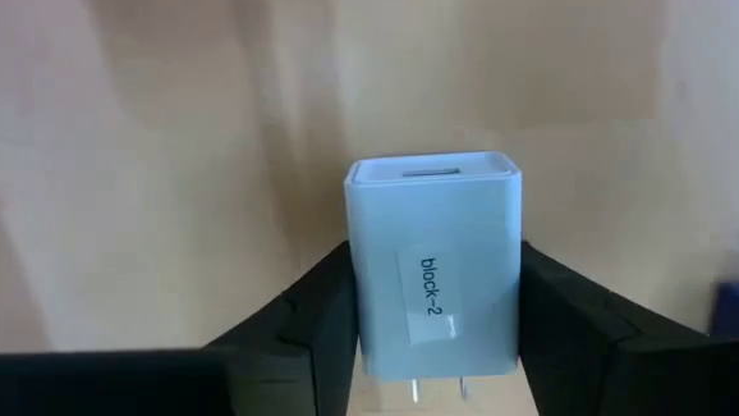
From the image, the width of the white charger block is estimated at three centimetres.
The overall length of the white charger block works out to five centimetres.
